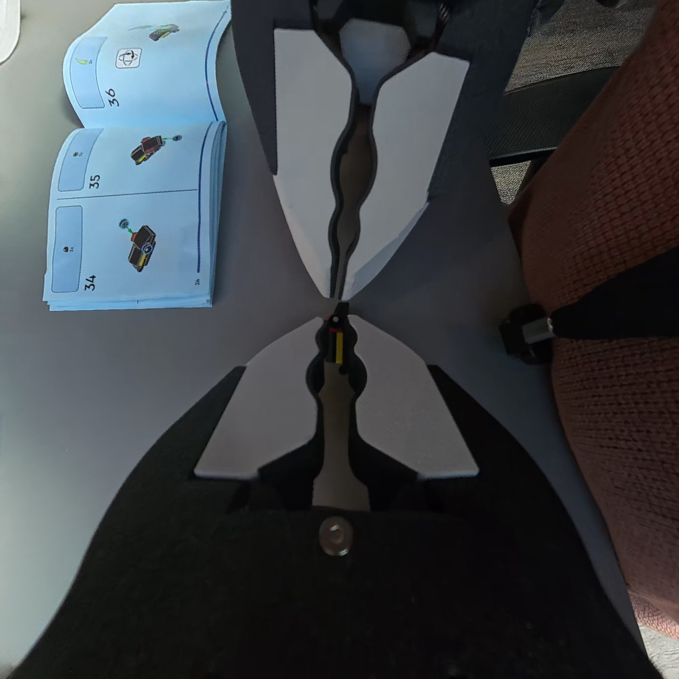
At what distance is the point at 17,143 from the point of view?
20.5 cm

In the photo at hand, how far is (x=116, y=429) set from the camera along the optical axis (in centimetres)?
16.1

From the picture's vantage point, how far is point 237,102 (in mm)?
206

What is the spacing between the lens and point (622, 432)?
0.378 ft

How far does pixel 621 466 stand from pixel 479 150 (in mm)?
194

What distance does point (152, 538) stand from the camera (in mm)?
52

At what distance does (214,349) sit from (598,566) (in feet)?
0.745

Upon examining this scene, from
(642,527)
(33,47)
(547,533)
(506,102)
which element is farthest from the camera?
(506,102)

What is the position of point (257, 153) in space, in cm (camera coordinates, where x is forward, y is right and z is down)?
(19.6, -5.7, -12.8)

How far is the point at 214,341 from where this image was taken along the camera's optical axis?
170mm

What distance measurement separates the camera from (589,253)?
0.401 ft

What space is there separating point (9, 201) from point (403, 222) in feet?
0.881

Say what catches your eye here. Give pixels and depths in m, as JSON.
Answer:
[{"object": "open blue instruction booklet", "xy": [135, 205], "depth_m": 0.175}]

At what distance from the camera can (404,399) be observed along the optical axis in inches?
3.23

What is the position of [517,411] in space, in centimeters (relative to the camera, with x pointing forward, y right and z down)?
(15.5, 9.7, 3.9)

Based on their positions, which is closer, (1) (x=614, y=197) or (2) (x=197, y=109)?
(1) (x=614, y=197)

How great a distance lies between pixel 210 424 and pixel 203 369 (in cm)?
10.3

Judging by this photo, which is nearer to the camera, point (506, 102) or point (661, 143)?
point (661, 143)
